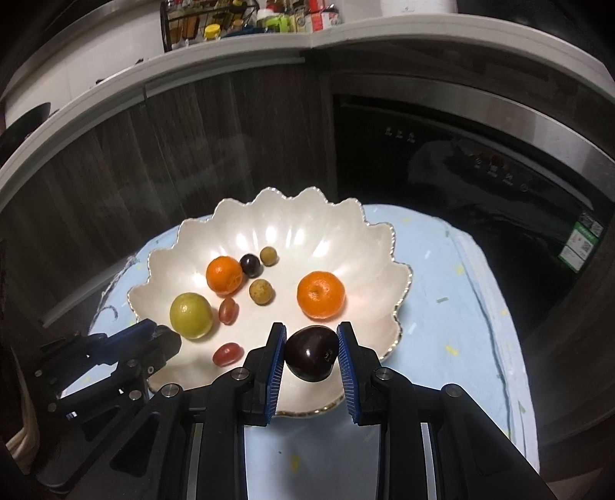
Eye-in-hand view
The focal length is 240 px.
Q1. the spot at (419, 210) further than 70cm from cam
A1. No

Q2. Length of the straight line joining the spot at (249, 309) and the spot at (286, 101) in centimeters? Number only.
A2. 47.1

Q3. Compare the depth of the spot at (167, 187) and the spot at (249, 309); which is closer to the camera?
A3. spot at (249, 309)

